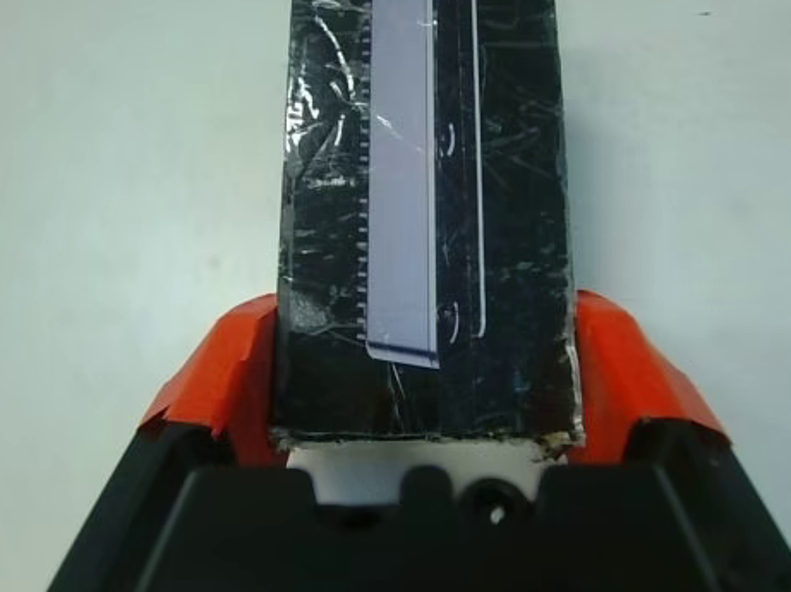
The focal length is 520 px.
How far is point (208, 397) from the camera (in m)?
0.083
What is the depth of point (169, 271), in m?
0.153
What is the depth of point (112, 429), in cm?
13.8
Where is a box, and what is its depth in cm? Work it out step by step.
Pixel: (429, 297)
Edges: (283, 183), (563, 183)
Apparent span = 563 - 283 = 280 px
Real span: about 5.9 cm
Distance = focal length * real span / apparent span = 520 * 5.9 / 280 = 11.0 cm
